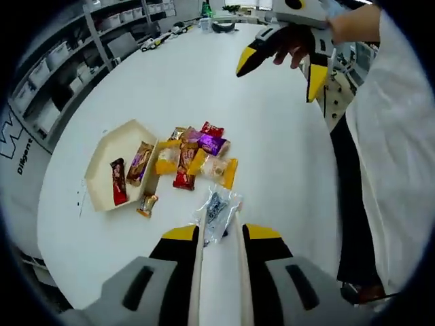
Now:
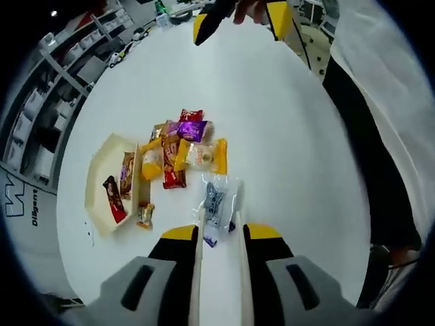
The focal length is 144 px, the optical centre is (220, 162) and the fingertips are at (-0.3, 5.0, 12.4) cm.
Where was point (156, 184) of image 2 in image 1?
[165, 180]
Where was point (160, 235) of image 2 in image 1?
[161, 234]
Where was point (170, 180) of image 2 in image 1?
[181, 181]
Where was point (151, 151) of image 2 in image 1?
[169, 149]
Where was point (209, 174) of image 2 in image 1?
[217, 185]
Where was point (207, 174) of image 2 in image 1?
[215, 184]
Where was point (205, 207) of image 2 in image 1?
[207, 213]
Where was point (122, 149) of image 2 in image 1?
[139, 137]
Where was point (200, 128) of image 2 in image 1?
[218, 144]
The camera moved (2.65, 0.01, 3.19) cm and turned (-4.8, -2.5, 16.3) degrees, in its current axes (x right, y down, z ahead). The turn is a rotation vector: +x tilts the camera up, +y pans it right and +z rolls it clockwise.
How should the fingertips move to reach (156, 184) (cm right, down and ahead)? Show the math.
Same point in image 1: (165, 180)
Lens distortion: too large to triangulate
Depth ~ 21.2 cm
Right of the camera ~ -10.2 cm
Down from the camera ~ 3.5 cm
Offset = (right, down, depth) - fingertips = (-10.2, 3.5, 21.2) - (-0.3, 5.0, 12.4) = (-9.9, -1.5, 8.8) cm
If I closed now, would that point be between the fingertips? no
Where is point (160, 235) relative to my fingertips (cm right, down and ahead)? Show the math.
Same point in image 1: (161, 234)
Lens distortion: too large to triangulate
Depth ~ 18.3 cm
Right of the camera ~ -9.1 cm
Down from the camera ~ 11.0 cm
Offset = (right, down, depth) - fingertips = (-9.1, 11.0, 18.3) - (-0.3, 5.0, 12.4) = (-8.8, 6.0, 5.9) cm
If I closed now, would that point be between the fingertips? no
